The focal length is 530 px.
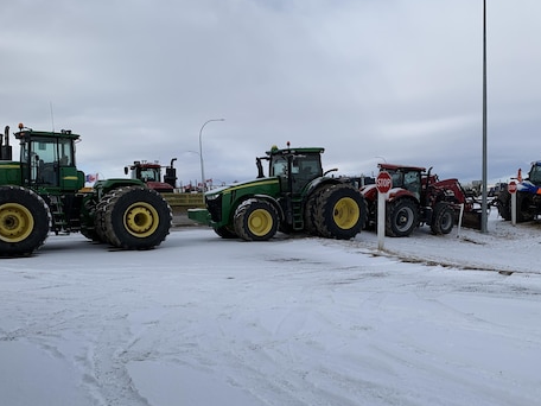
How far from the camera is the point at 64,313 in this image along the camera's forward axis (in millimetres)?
4939

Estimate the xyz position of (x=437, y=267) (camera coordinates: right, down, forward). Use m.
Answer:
(2.37, 0.92, 7.51)

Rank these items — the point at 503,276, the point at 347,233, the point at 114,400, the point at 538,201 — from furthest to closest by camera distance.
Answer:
1. the point at 538,201
2. the point at 347,233
3. the point at 503,276
4. the point at 114,400

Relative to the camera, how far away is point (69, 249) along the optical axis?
38.7 feet

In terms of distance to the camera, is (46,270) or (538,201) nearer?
(46,270)

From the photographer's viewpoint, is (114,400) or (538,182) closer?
(114,400)

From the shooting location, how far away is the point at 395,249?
12.7 meters

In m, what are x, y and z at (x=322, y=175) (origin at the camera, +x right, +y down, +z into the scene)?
(1.39, -0.75, 14.25)

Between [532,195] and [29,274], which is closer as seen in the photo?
[29,274]

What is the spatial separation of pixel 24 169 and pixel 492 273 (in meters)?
9.55

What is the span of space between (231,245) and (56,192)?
13.1ft

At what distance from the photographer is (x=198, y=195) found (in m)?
26.3

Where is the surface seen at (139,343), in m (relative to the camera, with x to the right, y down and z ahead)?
(-0.96, 1.03, 3.95)

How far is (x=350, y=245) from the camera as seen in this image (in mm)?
11805

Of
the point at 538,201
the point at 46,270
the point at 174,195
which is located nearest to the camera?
the point at 46,270

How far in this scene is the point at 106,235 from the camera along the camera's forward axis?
1140 centimetres

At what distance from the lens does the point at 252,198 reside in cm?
1344

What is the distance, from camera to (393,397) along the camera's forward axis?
286 cm

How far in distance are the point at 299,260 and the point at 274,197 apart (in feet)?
16.7

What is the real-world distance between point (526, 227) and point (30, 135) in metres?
16.9

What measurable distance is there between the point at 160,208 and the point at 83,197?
181 cm

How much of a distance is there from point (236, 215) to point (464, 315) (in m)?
9.01

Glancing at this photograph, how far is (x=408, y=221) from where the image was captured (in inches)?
653
